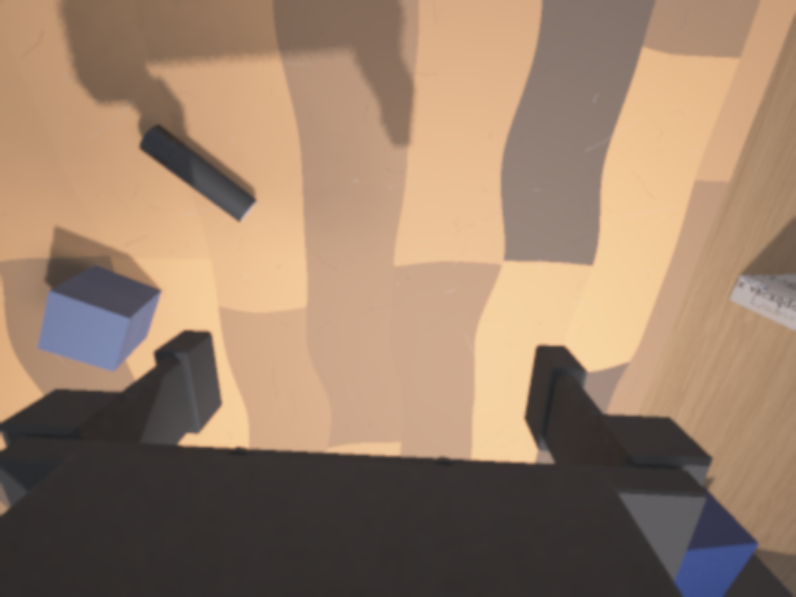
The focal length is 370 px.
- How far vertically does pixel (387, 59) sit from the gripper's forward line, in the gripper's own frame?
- up 107 mm
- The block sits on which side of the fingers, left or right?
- left
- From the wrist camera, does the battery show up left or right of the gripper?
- left
